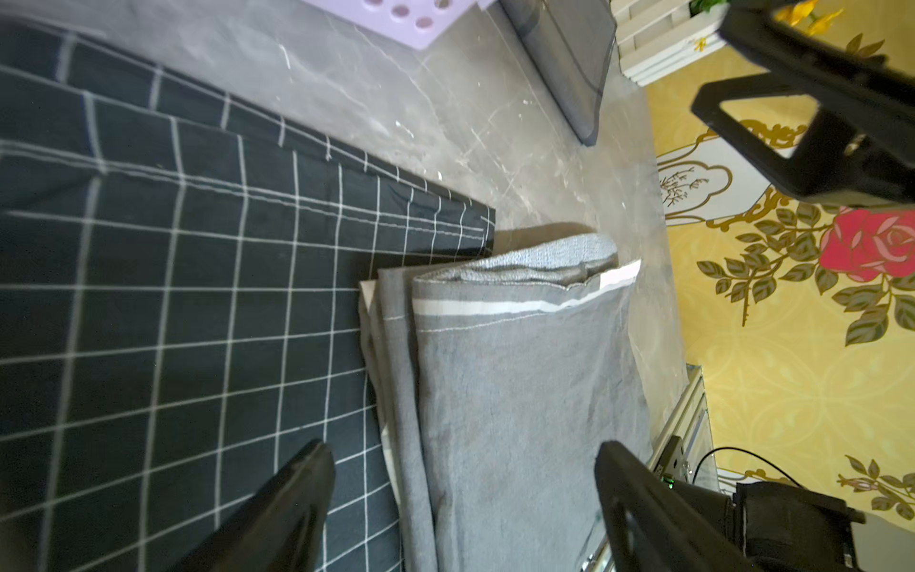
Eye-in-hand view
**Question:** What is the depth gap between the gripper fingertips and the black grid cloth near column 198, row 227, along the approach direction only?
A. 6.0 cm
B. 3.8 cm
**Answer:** B

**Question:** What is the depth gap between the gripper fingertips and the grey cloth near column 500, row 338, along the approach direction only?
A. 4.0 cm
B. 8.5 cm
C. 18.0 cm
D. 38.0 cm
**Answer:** B

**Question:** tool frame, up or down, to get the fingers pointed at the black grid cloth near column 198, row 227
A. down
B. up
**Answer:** B

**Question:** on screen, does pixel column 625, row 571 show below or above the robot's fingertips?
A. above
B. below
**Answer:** B

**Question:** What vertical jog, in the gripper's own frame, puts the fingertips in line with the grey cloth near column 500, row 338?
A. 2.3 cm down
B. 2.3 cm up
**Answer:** A

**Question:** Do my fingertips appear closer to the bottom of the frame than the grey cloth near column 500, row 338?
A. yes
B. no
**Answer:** A

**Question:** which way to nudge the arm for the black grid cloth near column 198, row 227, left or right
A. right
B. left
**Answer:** B

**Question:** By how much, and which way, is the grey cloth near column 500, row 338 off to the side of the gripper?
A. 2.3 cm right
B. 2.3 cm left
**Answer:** A

